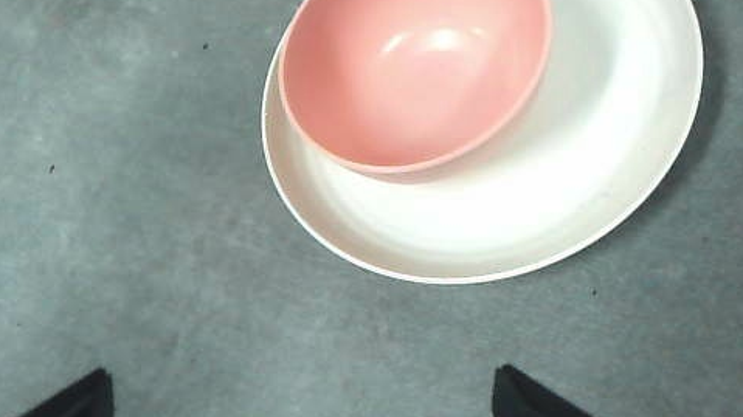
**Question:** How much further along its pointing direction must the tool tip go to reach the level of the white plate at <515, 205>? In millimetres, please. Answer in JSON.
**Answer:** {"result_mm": 199}

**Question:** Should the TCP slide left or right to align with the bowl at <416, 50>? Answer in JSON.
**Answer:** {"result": "right"}

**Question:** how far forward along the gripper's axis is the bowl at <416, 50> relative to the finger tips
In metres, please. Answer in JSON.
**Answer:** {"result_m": 0.281}

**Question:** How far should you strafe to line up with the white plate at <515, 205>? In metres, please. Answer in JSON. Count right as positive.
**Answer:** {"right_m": 0.098}

